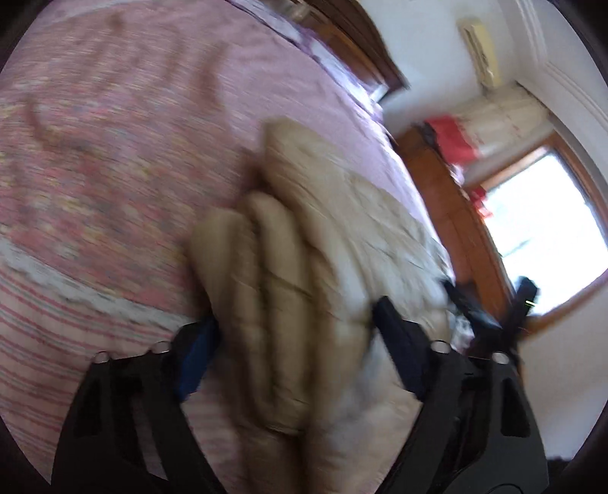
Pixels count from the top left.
The jacket at column 281, row 304 appears at a camera distance of 8.4 cm.
Measured from the camera, the spot at pixel column 179, row 358 is 6.1 cm away.
In camera coordinates, the spot at pixel column 197, row 96 has a depth of 13.6 cm.
In the real scene, the spot at pixel column 225, row 141 and the jacket at column 281, row 304 are separated by 11.4 cm, point to point.
The distance from the camera to the spot at pixel column 142, row 208 is 7.9 cm.
From the look of it, the spot at pixel column 225, row 141 is 13.8 cm from the camera.
